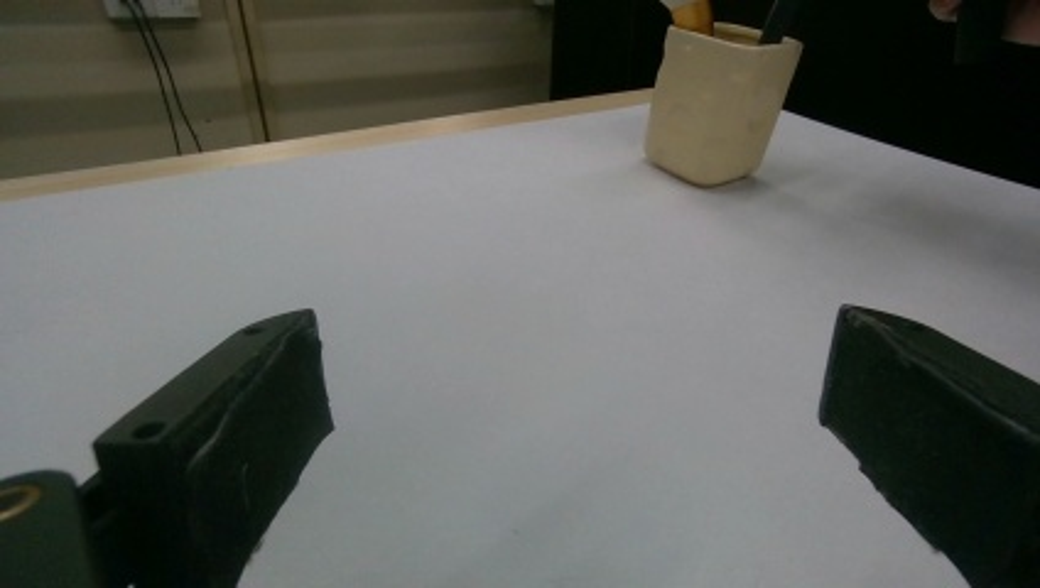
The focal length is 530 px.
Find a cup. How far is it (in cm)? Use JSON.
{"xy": [717, 104], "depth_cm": 39.1}
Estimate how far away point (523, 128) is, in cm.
51.5
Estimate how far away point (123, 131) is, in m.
1.20
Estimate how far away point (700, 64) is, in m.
0.39
